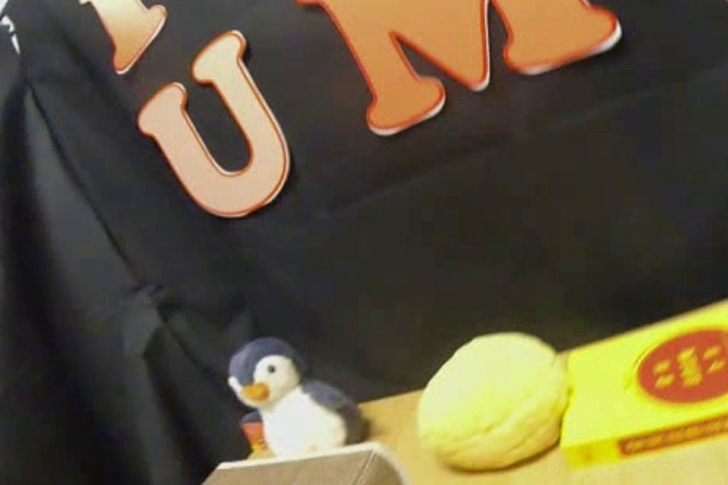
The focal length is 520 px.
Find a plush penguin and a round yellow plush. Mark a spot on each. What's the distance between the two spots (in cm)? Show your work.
Plush penguin: pixel (315, 419), depth ≈ 62.6 cm
Round yellow plush: pixel (490, 411), depth ≈ 48.2 cm
Gap across the image ≈ 20.8 cm
Depth gap = 62.6 - 48.2 = 14.4 cm
Total distance = √(gap across the image² + depth gap²) = √(20.8² + 14.4²) = 25.3 cm
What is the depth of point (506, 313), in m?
0.775
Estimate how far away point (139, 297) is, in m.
0.975
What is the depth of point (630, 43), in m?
0.538
